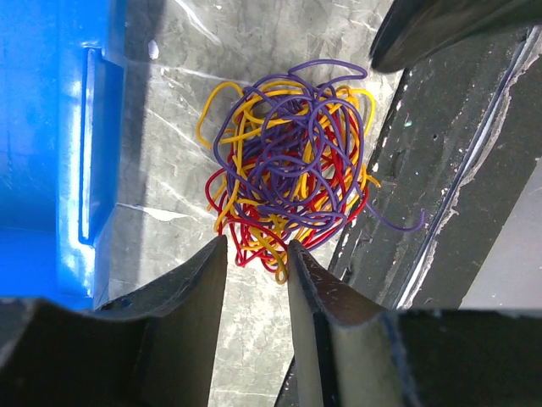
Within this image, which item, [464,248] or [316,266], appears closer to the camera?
[316,266]

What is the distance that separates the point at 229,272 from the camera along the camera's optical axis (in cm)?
21.7

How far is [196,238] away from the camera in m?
0.20

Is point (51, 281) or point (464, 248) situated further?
point (464, 248)

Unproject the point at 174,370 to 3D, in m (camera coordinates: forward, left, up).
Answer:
(0.071, 0.021, -0.036)

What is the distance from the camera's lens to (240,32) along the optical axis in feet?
0.54

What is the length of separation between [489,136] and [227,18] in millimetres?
176

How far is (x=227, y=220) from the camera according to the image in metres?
0.16

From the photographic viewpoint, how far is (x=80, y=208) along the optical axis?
0.424 feet

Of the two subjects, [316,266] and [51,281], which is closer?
[316,266]

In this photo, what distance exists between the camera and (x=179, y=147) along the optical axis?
18.2 centimetres

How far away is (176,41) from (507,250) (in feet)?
0.88

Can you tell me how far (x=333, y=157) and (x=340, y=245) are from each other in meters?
0.09

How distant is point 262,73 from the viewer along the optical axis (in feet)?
0.57

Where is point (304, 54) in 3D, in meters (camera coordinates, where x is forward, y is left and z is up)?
(0.175, -0.018, 0.080)

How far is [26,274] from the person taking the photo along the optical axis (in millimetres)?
148

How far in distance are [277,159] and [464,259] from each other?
0.18m
